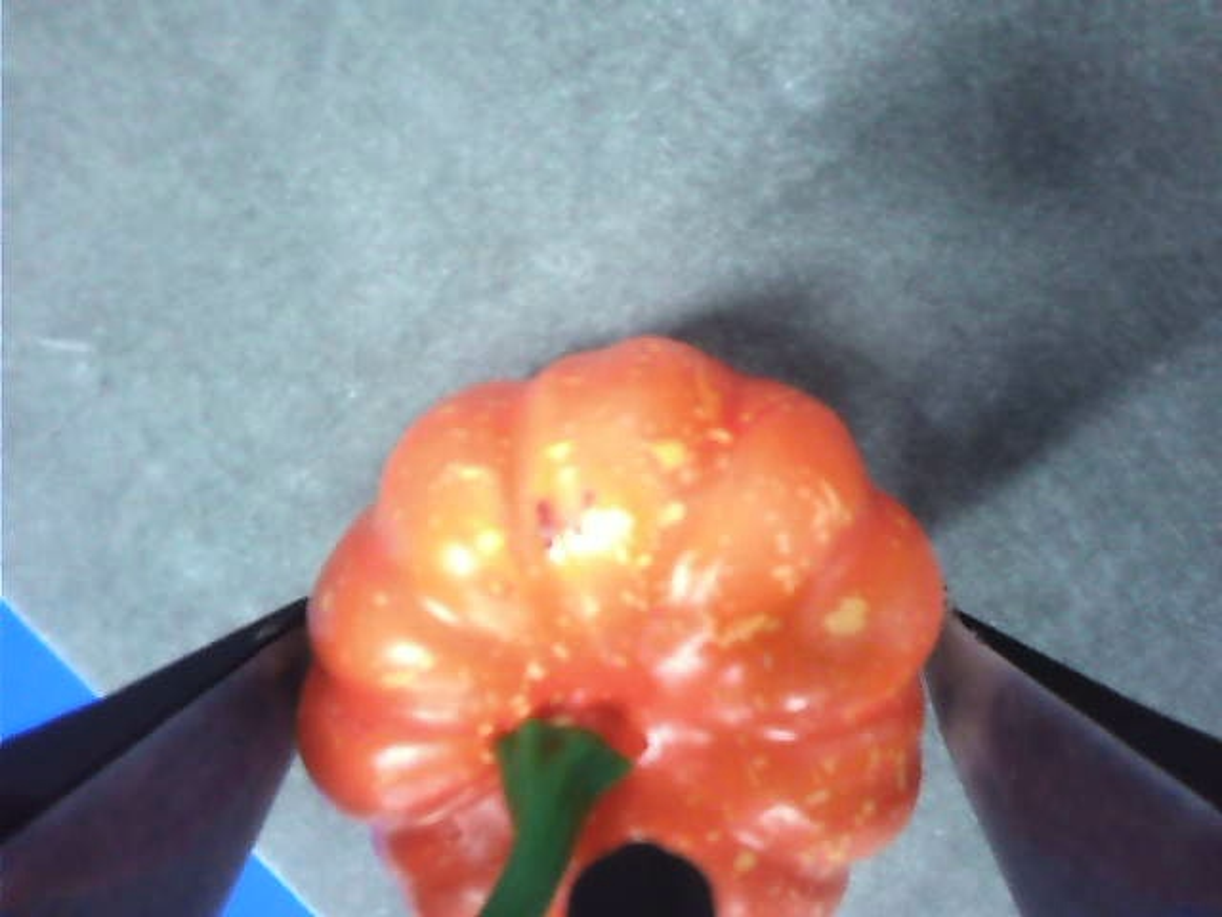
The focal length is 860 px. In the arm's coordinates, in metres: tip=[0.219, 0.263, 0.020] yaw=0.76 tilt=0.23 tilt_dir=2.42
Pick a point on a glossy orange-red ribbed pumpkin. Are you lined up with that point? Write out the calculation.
Glossy orange-red ribbed pumpkin: pixel (619, 614)
Going straight down, the gripper lands at: (625, 622)
Gap right in the image ≈ 0.000 m
Gap up in the image ≈ 0.016 m
Image right, in the arm's axes = (cos(yaw), sin(yaw)) = (cos(0.76), sin(0.76)) = (0.725, 0.689)
Image up, in the arm's axes = (-sin(yaw), cos(yaw)) = (-0.689, 0.725)
Move = gap right × image right + gap up × image up = 0.000 × (0.725, 0.689) + 0.016 × (-0.689, 0.725) = (-0.011, 0.012) m
Goal = tip + move = (0.219, 0.263) + (-0.011, 0.012) = (0.208, 0.275) m
Distance to move = √((-0.011)² + 0.012²) = 0.016 m
Lined up (within 0.02 m)? 0.016 < 0.02, so yes
